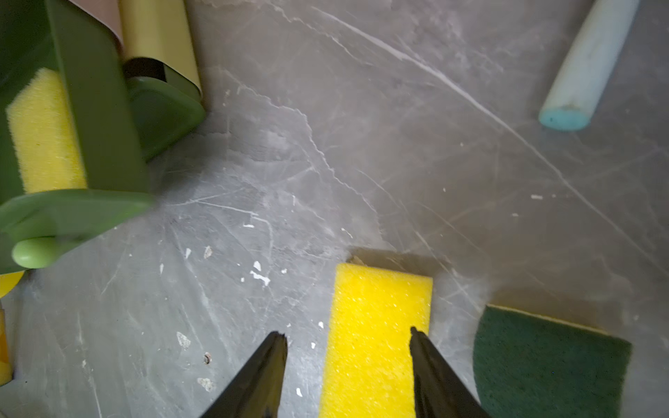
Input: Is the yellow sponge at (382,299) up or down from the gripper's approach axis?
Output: Move down.
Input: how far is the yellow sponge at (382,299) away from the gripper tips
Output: The yellow sponge at (382,299) is 7.7 centimetres away.
